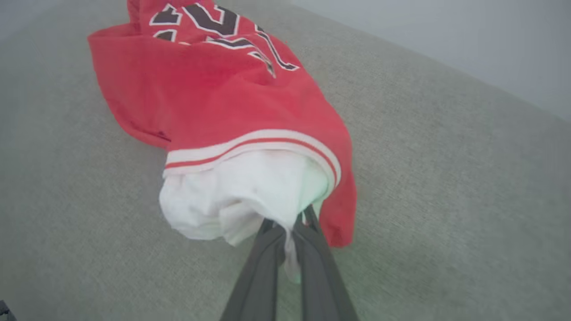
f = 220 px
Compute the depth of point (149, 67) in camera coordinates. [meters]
0.177 meters.

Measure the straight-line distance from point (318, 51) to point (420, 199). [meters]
0.200 meters.

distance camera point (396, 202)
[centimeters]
18.1 centimeters.

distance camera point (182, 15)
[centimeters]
20.9 centimeters.

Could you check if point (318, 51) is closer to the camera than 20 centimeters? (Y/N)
N.

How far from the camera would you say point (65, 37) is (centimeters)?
30.3 centimeters.

